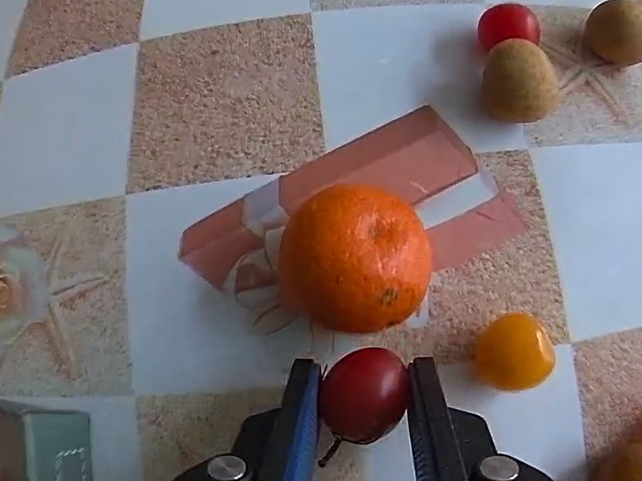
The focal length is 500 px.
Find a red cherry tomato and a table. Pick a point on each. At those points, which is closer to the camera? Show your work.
Red cherry tomato: at (365, 405), depth ≈ 10.6 cm
Table: at (215, 98), depth ≈ 15.9 cm
Depths: 10.6 < 15.9
Answer: red cherry tomato
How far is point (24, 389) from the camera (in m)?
0.131
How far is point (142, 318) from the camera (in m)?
0.139
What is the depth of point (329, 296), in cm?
11.3
